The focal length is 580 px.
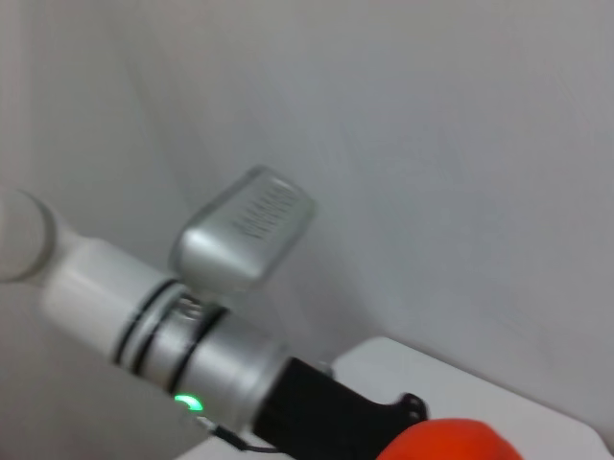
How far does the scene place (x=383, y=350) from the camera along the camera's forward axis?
2.648 feet

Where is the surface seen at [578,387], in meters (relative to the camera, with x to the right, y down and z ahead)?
(0.261, 0.154, 0.578)

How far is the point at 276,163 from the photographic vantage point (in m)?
0.79

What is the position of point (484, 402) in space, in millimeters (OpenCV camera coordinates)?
(192, 192, 657)

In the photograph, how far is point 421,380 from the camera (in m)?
0.73

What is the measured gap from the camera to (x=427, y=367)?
746mm

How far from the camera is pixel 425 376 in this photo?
2.400ft

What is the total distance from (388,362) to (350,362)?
59mm

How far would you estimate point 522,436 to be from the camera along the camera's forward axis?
1.964 ft

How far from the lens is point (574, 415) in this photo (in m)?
0.60

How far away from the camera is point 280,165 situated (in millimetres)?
783

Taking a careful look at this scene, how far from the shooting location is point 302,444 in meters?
0.37

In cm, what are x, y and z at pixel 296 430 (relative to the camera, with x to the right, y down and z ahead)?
(-1.0, 12.6, 36.7)
